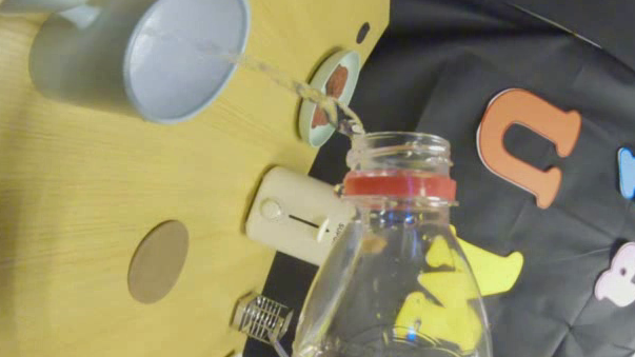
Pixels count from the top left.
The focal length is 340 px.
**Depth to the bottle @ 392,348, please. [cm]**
That's 7.3cm.

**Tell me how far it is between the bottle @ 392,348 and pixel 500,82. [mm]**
Close to 934mm.

